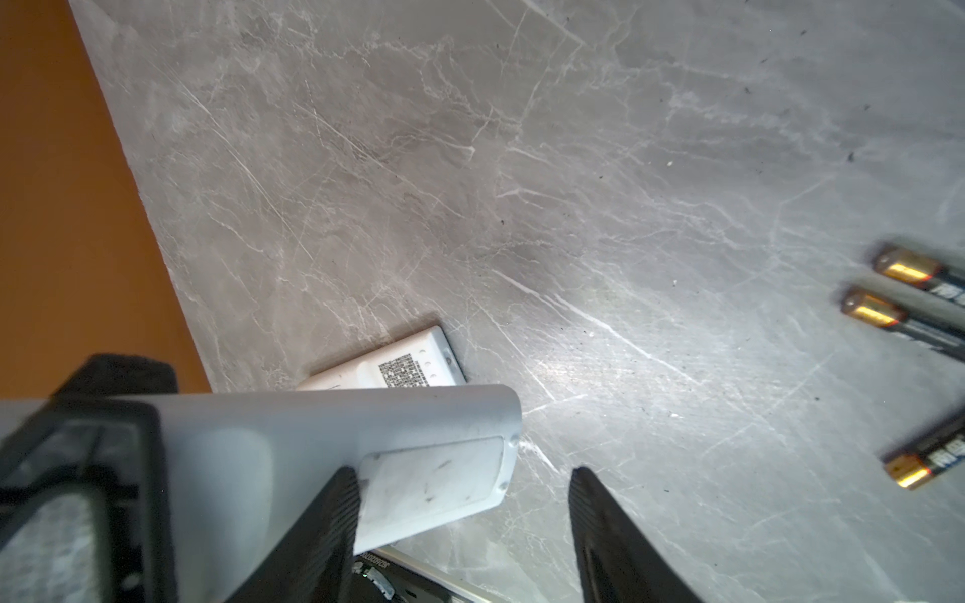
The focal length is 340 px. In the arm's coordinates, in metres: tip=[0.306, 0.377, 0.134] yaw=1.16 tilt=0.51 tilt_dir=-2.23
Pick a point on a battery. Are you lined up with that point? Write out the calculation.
Battery: pixel (866, 306)
Going straight down, the gripper lands at: (567, 318)
Error right in the picture ≈ 0.113 m
Error up in the picture ≈ 0.032 m
Picture right, in the arm's axes = (cos(yaw), sin(yaw)) = (cos(1.16), sin(1.16)) = (0.399, 0.917)
Picture up, in the arm's axes = (-sin(yaw), cos(yaw)) = (-0.917, 0.399)
Move = error right * picture right + error up * picture up = 0.113 * (0.399, 0.917) + 0.032 * (-0.917, 0.399) = (0.016, 0.116) m
New position = tip + move = (0.306, 0.377) + (0.016, 0.116) = (0.322, 0.493) m
Length of the move = sqrt(0.016^2 + 0.116^2) = 0.117 m
Lined up (within 0.02 m)? 0.117 >= 0.02, so no
